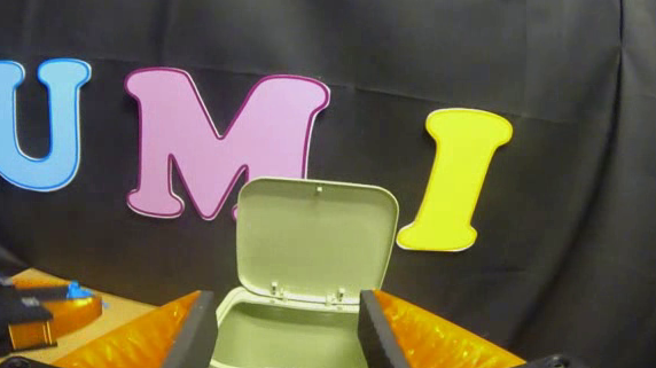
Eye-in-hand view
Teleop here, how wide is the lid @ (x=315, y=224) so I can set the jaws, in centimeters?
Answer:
Approximately 19.5 cm
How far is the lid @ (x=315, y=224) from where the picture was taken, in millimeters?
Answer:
Approximately 431 mm
